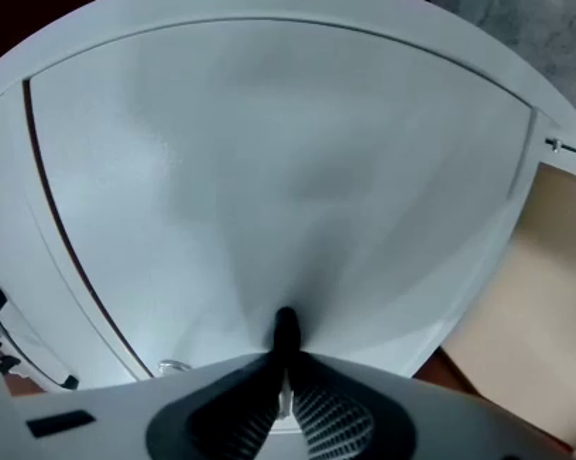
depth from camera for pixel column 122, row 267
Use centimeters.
It's about 6.5 centimeters away.

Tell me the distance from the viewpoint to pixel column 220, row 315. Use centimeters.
That's 7.9 centimeters.

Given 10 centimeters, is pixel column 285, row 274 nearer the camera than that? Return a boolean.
True

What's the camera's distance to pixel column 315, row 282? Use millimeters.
Around 75 millimeters.

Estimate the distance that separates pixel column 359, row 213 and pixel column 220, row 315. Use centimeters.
Roughly 6.5 centimeters.

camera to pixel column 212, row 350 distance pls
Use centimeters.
Estimated at 9.1 centimeters.

